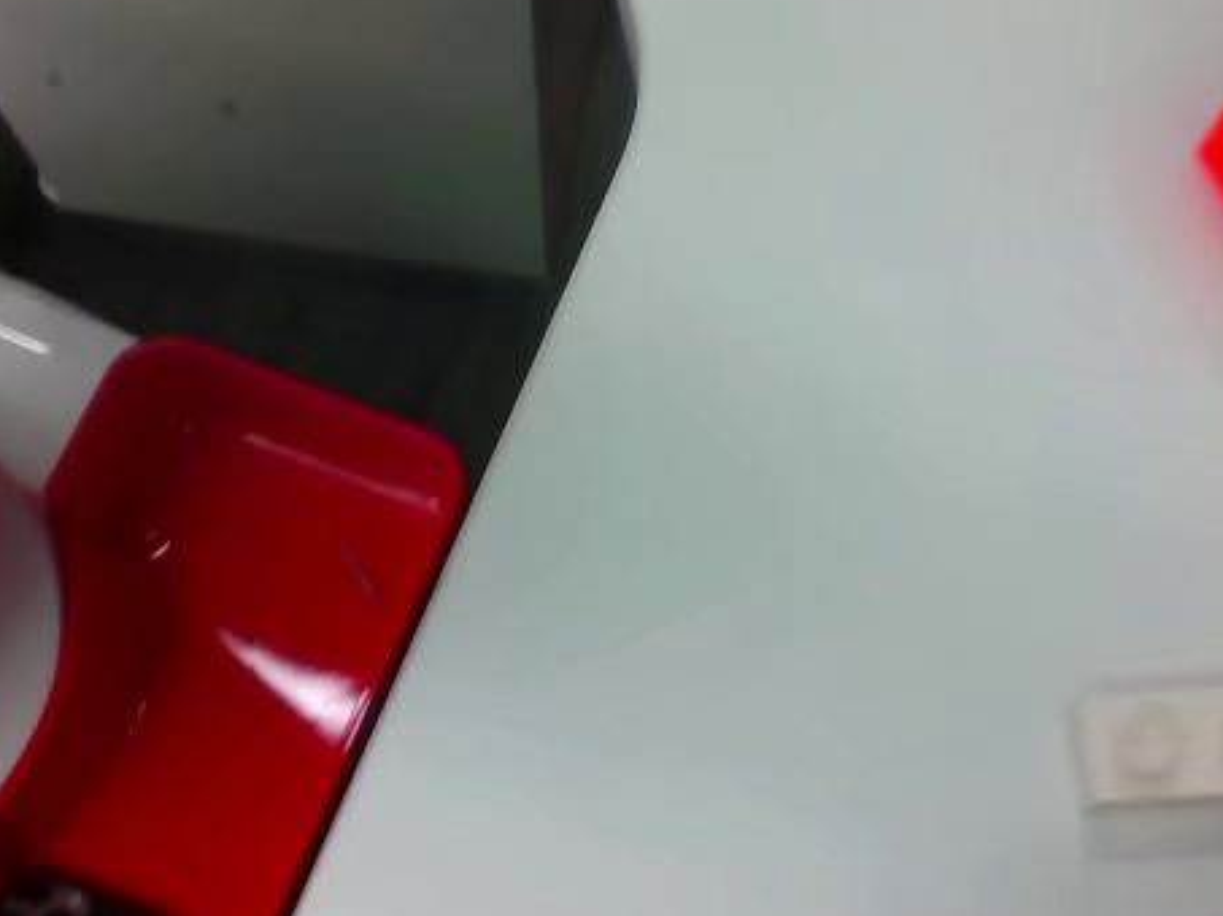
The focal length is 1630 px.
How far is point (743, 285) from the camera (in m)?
0.28
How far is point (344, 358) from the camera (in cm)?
103.2
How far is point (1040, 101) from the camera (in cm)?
29.3
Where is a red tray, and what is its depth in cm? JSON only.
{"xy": [255, 528], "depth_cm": 79.9}
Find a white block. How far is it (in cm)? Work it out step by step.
Position in the image: (1221, 733)
Endpoints: (1188, 680), (1196, 798)
Size in the image = sqrt((1196 - 1188)^2 + (798 - 680)^2) = 118 px
Physical size: about 1.8 cm
Depth = focal length * physical size / size in the image = 1630 * 1.8 / 118 = 24.9 cm
